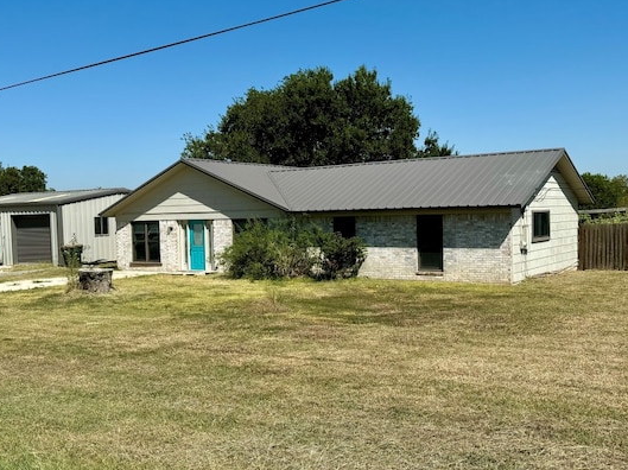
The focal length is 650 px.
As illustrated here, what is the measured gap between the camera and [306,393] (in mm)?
7339

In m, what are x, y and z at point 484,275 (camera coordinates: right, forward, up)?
(5.08, 19.67, -1.22)

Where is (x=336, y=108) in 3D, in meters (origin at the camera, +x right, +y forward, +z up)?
(1.54, 45.10, 8.68)

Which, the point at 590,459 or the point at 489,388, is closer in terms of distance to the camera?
the point at 590,459

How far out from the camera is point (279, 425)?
6191 mm

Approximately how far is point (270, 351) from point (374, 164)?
17.4m

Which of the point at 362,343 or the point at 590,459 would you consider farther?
the point at 362,343

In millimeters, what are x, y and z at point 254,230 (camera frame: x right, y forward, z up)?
(-2034, 22331, 143)

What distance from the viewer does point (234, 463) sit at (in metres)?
5.22

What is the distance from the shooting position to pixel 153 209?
25907 millimetres

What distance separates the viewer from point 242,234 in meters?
22.3

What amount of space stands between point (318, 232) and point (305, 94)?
26.0 meters

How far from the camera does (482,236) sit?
1970 cm

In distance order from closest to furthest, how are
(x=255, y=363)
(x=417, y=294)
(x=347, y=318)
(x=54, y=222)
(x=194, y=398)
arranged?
(x=194, y=398) < (x=255, y=363) < (x=347, y=318) < (x=417, y=294) < (x=54, y=222)

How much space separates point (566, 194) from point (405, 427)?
20.3 meters

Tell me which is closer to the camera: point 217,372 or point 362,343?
point 217,372

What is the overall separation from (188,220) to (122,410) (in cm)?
1895

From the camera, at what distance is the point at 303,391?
745 centimetres

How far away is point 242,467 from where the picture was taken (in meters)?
5.14

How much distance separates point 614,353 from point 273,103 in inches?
1547

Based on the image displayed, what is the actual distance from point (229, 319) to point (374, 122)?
34.7 m

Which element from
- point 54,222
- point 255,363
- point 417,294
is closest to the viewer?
point 255,363

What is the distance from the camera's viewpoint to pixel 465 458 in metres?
5.33
